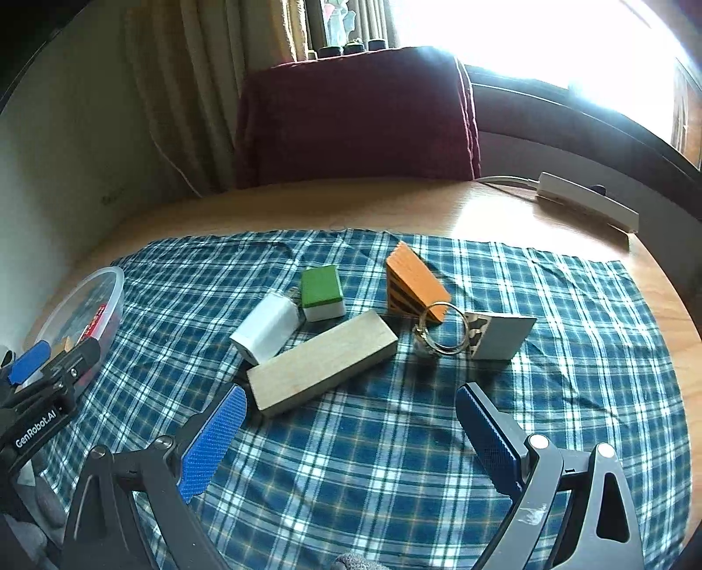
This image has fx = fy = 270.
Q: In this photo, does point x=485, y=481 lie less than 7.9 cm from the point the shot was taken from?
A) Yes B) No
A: B)
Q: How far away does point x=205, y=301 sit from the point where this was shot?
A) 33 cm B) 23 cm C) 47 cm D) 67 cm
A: B)
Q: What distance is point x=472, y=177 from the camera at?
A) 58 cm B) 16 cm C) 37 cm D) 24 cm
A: C)
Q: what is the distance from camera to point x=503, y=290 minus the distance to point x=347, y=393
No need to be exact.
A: 4 cm.
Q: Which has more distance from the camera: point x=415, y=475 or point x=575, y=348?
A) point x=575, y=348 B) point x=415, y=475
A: A)
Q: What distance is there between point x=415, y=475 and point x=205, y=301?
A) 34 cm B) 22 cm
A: B)
